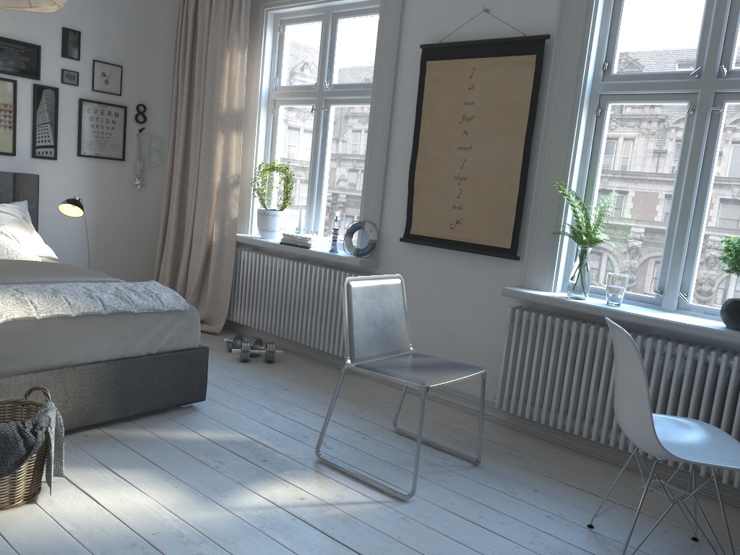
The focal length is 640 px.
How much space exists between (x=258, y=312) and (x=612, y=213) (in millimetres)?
2507

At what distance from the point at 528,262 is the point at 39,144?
11.4 ft

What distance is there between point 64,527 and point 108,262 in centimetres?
331

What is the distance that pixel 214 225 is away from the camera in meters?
4.64

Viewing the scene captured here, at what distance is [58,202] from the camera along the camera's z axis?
4676 millimetres

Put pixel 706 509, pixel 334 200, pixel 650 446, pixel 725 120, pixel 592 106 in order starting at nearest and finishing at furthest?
1. pixel 650 446
2. pixel 706 509
3. pixel 725 120
4. pixel 592 106
5. pixel 334 200

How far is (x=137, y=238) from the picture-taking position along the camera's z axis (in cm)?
520

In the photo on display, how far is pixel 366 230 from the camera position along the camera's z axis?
13.1 feet

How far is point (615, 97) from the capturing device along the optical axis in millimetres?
3128

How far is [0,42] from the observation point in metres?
4.20

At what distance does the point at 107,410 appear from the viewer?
2847 mm

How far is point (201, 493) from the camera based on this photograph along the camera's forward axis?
239 cm

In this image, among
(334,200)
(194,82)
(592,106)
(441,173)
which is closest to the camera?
(592,106)

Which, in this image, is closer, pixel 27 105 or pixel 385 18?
pixel 385 18

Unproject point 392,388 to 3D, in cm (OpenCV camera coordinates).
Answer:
(14, 60, 389)

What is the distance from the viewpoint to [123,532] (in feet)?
6.81

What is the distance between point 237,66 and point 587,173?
257 centimetres

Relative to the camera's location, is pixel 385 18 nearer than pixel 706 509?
No

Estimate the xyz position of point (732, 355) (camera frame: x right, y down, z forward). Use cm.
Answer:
(152, 28, 269)

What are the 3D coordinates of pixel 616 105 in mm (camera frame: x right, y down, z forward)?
(1210, -902, 3151)

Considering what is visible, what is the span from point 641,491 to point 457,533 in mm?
1003

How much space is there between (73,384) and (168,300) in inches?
22.2

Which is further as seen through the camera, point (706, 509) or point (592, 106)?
point (592, 106)
